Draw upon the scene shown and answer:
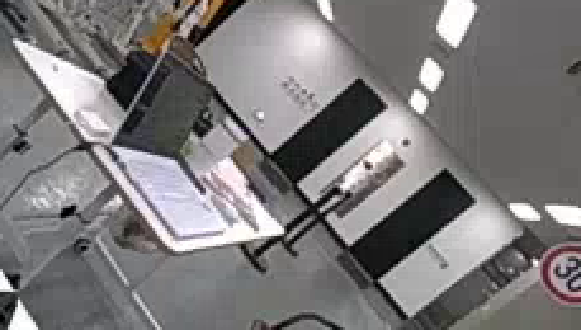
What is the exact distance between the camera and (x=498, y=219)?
885.8cm

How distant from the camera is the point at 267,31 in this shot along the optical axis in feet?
27.675

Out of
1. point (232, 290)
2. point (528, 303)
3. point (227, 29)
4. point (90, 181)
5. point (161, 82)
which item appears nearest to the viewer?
point (161, 82)

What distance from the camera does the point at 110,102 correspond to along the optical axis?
1395mm

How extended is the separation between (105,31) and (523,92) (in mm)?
4068

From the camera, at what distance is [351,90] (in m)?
8.569

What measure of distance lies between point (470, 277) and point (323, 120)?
129.73 inches

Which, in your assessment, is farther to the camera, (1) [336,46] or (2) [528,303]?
(1) [336,46]

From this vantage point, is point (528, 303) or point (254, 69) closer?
point (528, 303)

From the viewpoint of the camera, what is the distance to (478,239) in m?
8.864

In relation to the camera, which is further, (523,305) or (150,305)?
(523,305)

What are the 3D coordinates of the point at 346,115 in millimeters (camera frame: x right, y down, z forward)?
(811, -762, 8599)

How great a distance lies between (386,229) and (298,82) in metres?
2.642

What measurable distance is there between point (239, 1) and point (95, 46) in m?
3.963

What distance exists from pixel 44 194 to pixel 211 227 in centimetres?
142.9

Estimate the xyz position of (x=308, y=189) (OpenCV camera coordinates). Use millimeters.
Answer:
(235, 367, 8676)

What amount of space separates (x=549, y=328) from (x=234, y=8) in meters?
6.052

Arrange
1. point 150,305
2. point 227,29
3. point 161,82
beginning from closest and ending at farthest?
point 161,82 < point 150,305 < point 227,29

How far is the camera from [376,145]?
8.650 m

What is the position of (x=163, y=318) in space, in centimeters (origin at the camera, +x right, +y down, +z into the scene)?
(-57.3, 68.8, 243.7)

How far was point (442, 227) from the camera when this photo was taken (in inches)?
347.40

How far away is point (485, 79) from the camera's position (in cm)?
569.0

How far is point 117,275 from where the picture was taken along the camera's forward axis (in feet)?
7.149
